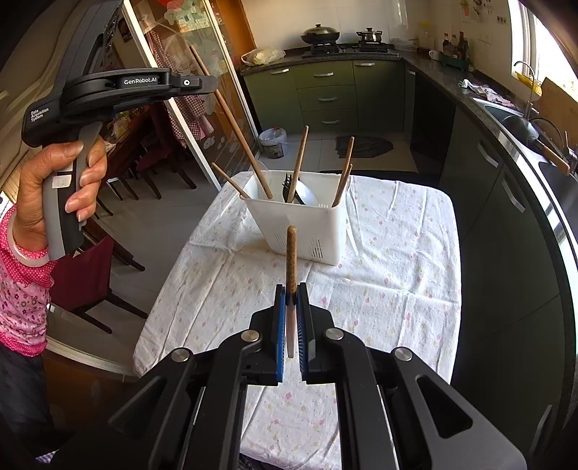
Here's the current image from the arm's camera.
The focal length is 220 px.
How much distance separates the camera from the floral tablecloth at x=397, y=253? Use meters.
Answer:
0.370
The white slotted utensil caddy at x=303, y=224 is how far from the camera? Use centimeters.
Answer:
30.6
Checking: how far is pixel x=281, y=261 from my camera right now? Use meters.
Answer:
0.416
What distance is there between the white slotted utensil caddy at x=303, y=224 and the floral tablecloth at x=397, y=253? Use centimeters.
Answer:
19.4
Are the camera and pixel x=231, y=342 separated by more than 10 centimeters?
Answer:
No.
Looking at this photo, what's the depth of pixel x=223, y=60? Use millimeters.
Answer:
1196
